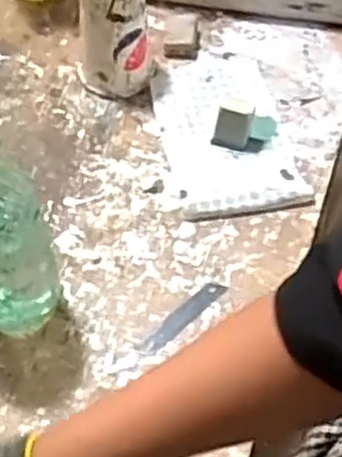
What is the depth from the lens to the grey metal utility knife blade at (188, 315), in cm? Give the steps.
Edge pixels: (140, 355), (220, 284)
Physical span across the view: about 9.3 cm
Span in pixels = sqrt((220 - 140)^2 + (355 - 284)^2) = 107 px
Focal length: about 730 px
Distance = focal length * physical span / span in pixels = 730 * 9.3 / 107 = 63.4 cm
